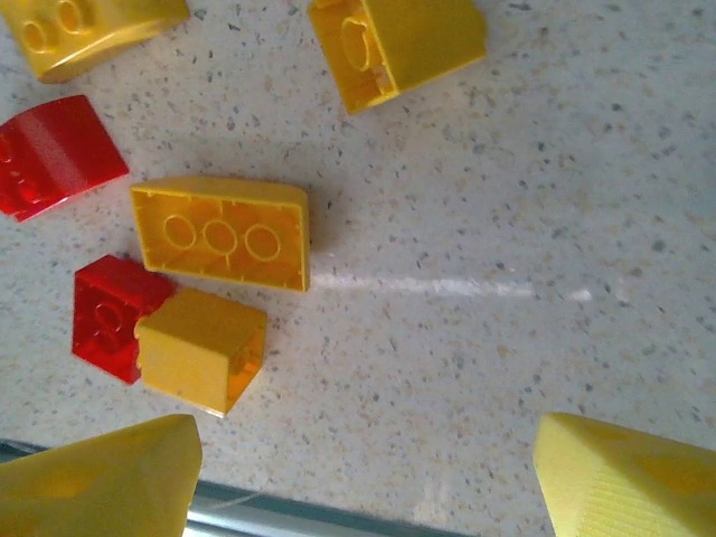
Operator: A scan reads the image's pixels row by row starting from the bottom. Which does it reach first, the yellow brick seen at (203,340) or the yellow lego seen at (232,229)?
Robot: the yellow brick
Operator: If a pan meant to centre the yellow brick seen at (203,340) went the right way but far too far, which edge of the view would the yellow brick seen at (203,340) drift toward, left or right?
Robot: right
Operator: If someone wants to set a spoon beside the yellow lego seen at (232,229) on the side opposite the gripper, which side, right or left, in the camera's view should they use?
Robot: left
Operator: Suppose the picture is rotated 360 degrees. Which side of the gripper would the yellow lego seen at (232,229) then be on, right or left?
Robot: left
